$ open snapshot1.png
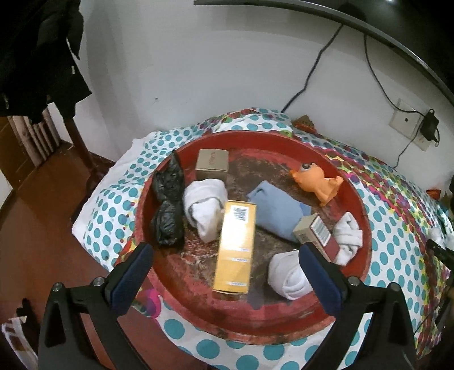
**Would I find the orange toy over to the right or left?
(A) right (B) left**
A

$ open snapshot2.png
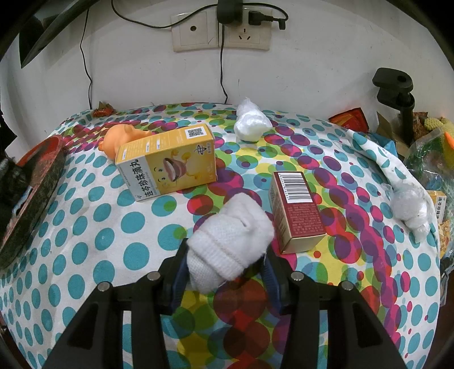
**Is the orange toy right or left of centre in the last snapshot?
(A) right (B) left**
B

